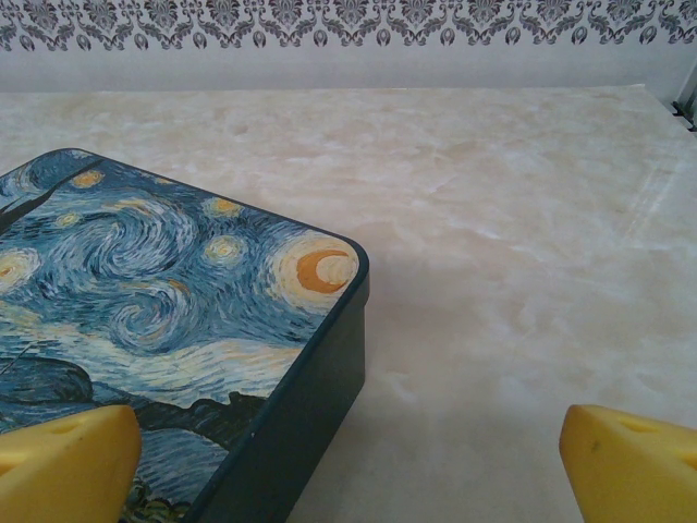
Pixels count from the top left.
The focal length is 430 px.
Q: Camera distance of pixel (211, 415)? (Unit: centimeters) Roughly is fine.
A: Pixel (211, 415) sits about 11 centimeters away.
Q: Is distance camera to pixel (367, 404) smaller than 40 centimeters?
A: Yes.
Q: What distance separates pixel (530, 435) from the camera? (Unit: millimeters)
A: About 176 millimeters.
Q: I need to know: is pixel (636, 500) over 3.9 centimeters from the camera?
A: Yes.
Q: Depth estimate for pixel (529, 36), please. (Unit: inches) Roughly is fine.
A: Roughly 15 inches.
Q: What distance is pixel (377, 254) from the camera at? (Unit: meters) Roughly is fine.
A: It's 0.26 meters away.
